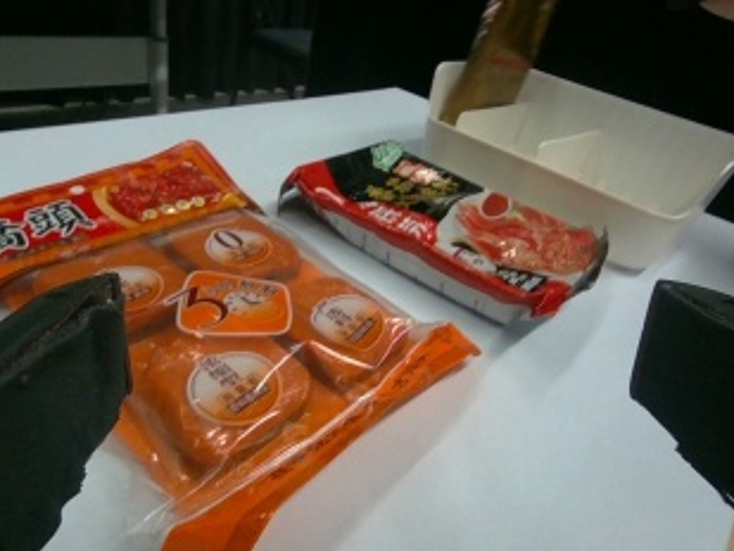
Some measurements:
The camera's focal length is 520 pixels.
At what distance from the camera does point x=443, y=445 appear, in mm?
224 mm

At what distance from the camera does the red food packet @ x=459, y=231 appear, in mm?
339 mm

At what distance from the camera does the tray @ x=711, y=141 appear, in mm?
442 mm

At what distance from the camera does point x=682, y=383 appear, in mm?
80 mm

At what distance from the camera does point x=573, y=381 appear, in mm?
280 mm

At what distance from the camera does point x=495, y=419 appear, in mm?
244 mm

